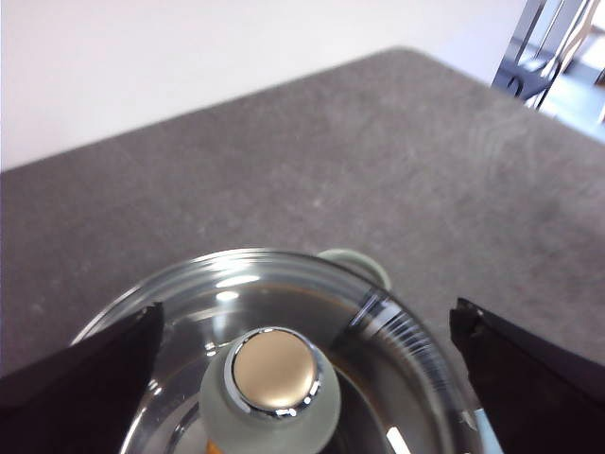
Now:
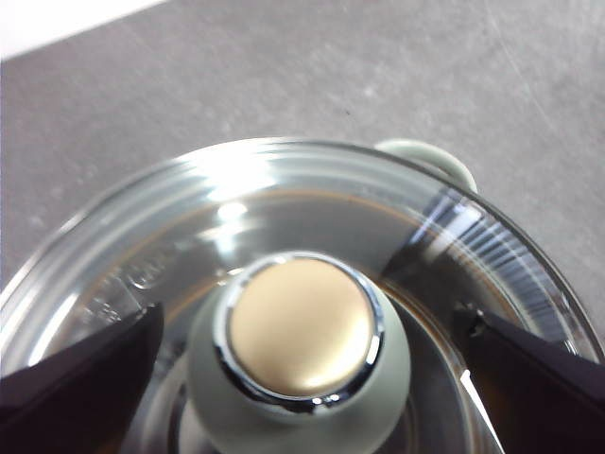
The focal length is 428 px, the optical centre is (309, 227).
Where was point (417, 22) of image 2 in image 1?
[354, 149]
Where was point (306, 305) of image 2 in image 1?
[278, 358]
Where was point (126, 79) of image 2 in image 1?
[117, 189]
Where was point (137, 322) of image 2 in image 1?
on the gripper
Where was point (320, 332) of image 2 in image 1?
[286, 373]
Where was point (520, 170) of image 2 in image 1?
[433, 267]
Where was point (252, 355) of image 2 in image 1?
[247, 385]
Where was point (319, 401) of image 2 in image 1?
[286, 411]
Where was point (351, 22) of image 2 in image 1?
[303, 148]
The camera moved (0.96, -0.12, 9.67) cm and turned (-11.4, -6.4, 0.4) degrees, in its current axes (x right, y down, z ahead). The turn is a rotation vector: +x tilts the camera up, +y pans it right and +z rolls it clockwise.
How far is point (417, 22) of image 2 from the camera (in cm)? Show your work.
Match in image 1: (354, 149)
Lens distortion: small
Corrected for the turn = (354, 149) rotated by (11.4, 6.4, -0.4) degrees = (407, 53)
Parallax in y = 53 − 22 = 31 px
Pixels from centre = 53 − 227 = -174 px
Depth = (focal length × move down − pixels from centre × move ahead) / parallax = (428 × (-0.12) − (-174) × 9.67) / 31 = (-51.36 − (-1682.58)) / 31 = 1631.22 / 31 = 52.6 cm
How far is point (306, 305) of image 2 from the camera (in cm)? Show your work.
Match in image 1: (278, 358)
Lens distortion: small
Corrected for the turn = (278, 358) rotated by (11.4, 6.4, -0.4) degrees = (327, 269)
Parallax in y = 269 − 305 = -36 px
Pixels from centre = 269 − 227 = 42 px
Depth = (focal length × move down − pixels from centre × move ahead) / parallax = (428 × (-0.12) − 42 × 9.67) / (-36) = (-51.36 − 406.14) / (-36) = -457.5 / (-36) = 12.7 cm
